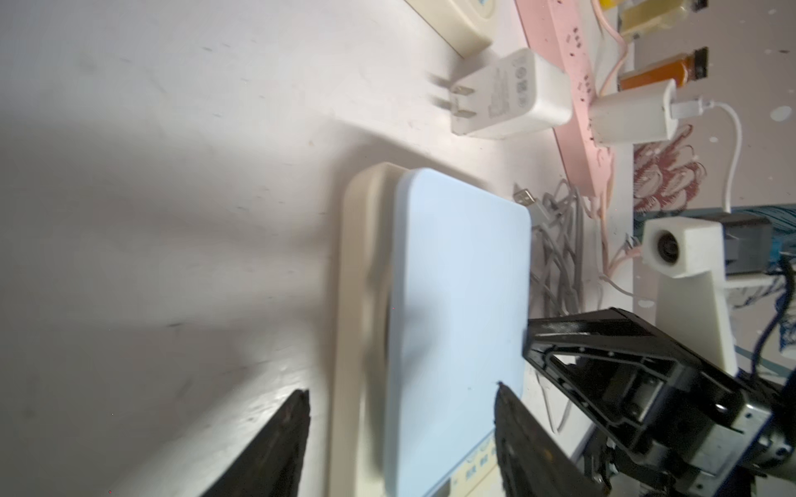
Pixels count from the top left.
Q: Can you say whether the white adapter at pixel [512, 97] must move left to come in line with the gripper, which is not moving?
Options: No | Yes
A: Yes
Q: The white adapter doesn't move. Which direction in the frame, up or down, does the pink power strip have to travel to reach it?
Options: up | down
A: down
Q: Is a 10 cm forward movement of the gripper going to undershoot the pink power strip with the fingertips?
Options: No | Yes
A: Yes
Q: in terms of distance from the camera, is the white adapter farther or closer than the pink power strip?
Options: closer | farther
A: closer
